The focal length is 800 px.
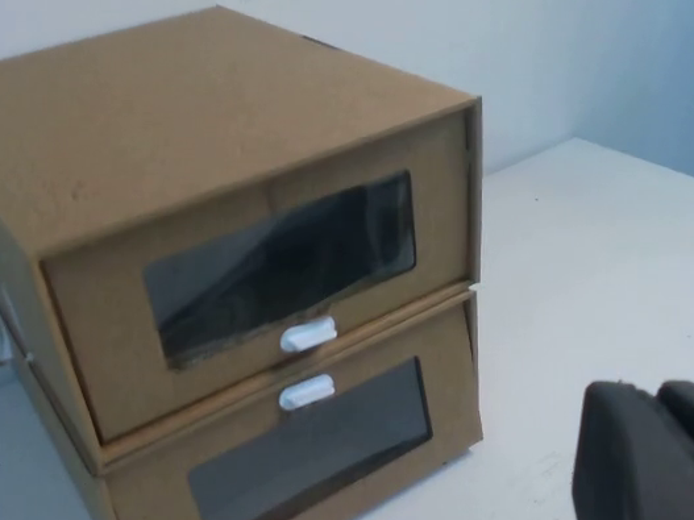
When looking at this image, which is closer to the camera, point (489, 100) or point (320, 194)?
point (320, 194)

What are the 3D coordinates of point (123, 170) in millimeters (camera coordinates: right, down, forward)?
(-122, -49, 434)

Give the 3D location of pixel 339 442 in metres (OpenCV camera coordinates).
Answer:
(-0.005, 0.122, 0.528)

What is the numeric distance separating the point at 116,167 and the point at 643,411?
0.377 metres

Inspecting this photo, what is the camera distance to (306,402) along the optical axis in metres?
0.489

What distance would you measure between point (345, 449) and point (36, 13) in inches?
16.82

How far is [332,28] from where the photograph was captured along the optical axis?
2.627ft

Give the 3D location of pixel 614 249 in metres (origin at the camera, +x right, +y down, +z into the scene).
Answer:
(0.275, -0.011, 0.831)

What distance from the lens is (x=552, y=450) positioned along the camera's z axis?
598 mm

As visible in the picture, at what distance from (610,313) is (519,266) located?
0.112m

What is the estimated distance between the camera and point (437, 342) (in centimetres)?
53.8

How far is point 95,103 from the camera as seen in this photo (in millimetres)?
533

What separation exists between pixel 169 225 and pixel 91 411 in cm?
11.0

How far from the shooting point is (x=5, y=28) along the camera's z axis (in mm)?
642

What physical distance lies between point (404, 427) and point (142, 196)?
0.258 metres

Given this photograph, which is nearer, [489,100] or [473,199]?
[473,199]

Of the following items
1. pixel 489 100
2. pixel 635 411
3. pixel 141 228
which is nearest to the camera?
pixel 635 411

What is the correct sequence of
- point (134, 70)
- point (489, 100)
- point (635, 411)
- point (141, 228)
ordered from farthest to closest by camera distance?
point (489, 100) > point (134, 70) > point (141, 228) > point (635, 411)

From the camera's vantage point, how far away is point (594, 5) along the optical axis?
0.982 meters

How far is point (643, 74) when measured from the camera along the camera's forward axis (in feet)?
3.560

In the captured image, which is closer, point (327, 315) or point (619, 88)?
point (327, 315)

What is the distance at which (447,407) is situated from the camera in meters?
0.568

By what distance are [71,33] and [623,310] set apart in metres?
0.542
